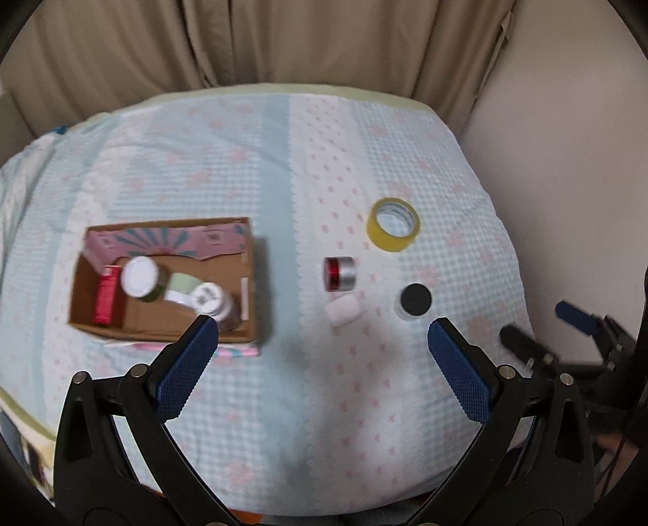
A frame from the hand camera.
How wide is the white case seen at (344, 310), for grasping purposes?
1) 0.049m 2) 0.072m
1)
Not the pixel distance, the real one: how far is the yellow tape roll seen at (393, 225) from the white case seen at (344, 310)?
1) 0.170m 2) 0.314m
1)
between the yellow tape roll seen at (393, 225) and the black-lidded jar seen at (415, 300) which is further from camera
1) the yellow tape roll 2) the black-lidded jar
1)
